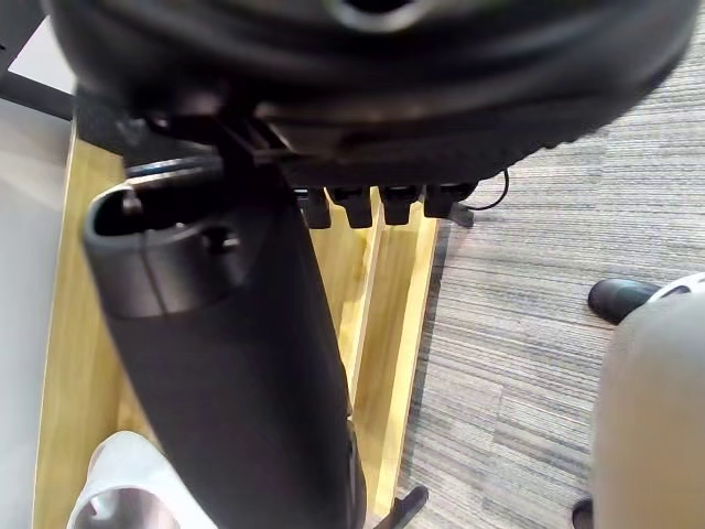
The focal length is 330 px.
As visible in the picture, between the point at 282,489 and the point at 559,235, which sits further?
the point at 559,235

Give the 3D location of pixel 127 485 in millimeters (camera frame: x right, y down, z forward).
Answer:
(-202, 189, 282)

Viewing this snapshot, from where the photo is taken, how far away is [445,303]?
2.021 ft

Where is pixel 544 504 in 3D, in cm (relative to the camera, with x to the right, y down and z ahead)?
(28.4, 36.4, 50.4)

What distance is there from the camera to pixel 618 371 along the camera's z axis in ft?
0.492

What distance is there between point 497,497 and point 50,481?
0.606 m

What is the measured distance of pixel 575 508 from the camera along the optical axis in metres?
0.480

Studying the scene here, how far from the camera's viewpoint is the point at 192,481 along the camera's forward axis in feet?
0.203

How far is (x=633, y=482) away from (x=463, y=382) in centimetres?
49.1

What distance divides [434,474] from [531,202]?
509 millimetres

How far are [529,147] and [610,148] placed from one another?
576 millimetres

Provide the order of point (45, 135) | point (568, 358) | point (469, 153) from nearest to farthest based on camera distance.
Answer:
point (469, 153) → point (45, 135) → point (568, 358)

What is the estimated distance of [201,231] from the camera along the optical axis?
48mm

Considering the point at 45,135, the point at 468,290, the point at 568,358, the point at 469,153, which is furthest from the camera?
the point at 468,290

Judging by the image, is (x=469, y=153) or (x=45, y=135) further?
(x=45, y=135)

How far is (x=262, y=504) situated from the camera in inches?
2.51

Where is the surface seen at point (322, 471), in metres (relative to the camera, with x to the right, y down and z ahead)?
(-0.008, 0.041, 0.066)

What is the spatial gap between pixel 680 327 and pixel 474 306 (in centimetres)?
46.2

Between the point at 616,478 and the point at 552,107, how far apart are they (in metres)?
0.149

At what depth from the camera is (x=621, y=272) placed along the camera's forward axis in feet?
1.565

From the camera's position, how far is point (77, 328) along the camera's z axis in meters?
0.335

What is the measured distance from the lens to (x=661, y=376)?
12.7 cm
